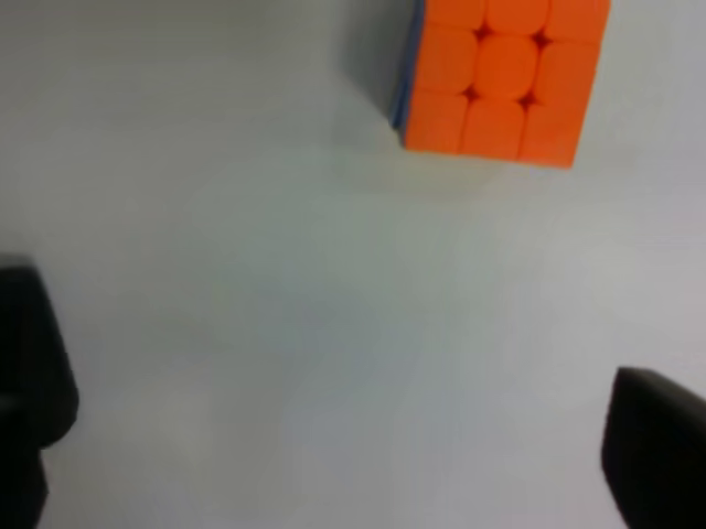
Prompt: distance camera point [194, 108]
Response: Depth: 271 mm.

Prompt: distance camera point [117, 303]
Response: Depth: 295 mm.

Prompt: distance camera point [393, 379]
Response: Depth: 308 mm.

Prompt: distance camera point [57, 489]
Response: Depth: 323 mm.

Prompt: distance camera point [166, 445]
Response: Depth: 316 mm.

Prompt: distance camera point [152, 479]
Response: Depth: 322 mm.

